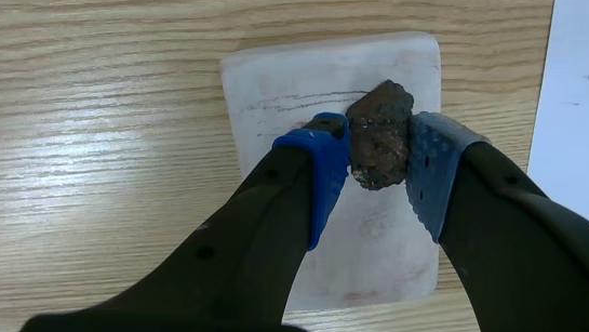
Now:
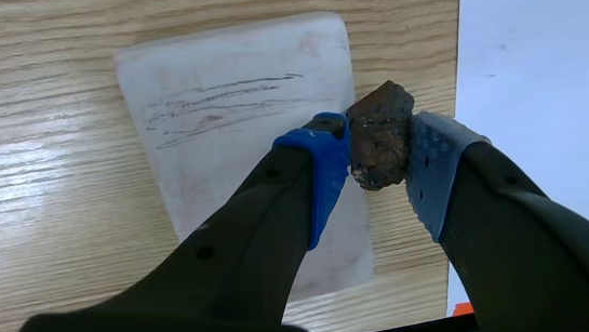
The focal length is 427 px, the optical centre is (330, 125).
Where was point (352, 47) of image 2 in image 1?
[442, 66]
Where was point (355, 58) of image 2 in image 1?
[443, 78]
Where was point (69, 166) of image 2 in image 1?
[162, 156]
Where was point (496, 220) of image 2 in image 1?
on the gripper
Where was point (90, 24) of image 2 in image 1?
[200, 29]
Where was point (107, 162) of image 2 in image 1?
[196, 157]
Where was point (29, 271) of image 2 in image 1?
[113, 250]
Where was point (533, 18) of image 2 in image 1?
out of view
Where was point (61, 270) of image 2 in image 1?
[140, 253]
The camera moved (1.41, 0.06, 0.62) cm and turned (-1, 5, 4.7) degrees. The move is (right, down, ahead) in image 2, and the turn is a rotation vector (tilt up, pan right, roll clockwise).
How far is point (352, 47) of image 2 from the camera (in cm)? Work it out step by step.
In image 1: (442, 66)
Lens distortion: small
Without the rotation = (442, 66) rotated by (1, -5, -4.7) degrees = (398, 52)
Shift in x = 398 - 352 = 46 px
Pixels from centre = 398 - 330 = 68 px
Depth = (focal length · move right - pixels from centre · move ahead) / shift = (427 · 1.41 - 68 · 0.62) / 46 = (602.07 - 42.16) / 46 = 559.91 / 46 = 12.2 cm
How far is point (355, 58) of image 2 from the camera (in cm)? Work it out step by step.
In image 1: (443, 78)
Lens distortion: small
Without the rotation = (443, 78) rotated by (1, -5, -4.7) degrees = (400, 64)
Shift in x = 400 - 355 = 45 px
Pixels from centre = 400 - 330 = 70 px
Depth = (focal length · move right - pixels from centre · move ahead) / shift = (427 · 1.41 - 70 · 0.62) / 45 = (602.07 - 43.4) / 45 = 558.67 / 45 = 12.4 cm
